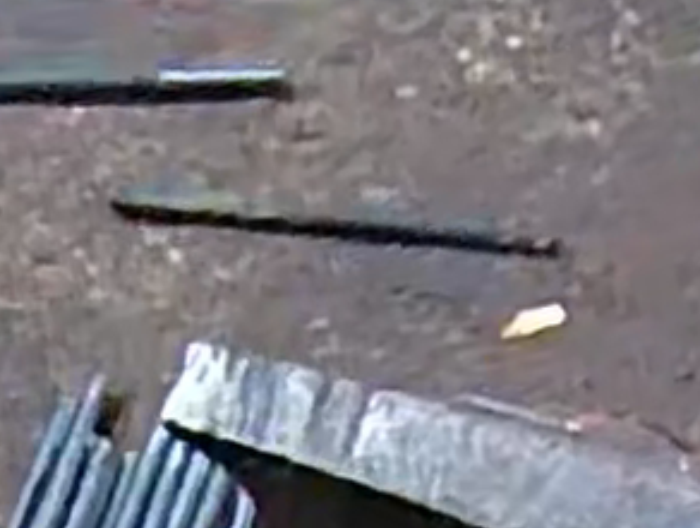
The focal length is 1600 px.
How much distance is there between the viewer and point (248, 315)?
38.72 inches

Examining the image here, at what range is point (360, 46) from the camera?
108.5 cm

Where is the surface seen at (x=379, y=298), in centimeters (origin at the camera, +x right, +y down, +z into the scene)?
(1.9, 2.2, 100.3)

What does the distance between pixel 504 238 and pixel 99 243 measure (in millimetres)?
256

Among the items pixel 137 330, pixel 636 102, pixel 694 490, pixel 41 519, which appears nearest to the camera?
pixel 694 490

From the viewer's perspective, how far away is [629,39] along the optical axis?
44.39 inches

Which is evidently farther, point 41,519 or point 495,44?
point 495,44

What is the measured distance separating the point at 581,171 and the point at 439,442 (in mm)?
526

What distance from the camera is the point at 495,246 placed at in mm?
1025

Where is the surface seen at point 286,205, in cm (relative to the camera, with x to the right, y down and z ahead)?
(-4.1, -3.7, 102.5)

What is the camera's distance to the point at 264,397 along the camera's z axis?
56.9cm

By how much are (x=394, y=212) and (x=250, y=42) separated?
0.523 ft

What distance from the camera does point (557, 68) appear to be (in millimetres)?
1100

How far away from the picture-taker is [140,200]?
1.012m

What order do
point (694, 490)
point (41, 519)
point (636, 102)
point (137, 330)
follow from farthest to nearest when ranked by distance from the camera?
point (636, 102)
point (137, 330)
point (41, 519)
point (694, 490)

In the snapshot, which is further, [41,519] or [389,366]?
[389,366]

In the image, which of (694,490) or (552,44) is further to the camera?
(552,44)

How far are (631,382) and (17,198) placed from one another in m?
0.396

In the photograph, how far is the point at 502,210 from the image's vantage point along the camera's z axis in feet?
3.400

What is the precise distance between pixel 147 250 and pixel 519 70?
11.18 inches

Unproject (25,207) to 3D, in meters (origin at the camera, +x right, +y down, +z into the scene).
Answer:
(-0.203, -0.036, 0.995)

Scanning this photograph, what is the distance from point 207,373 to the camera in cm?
57.7

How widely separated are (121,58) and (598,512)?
0.609m
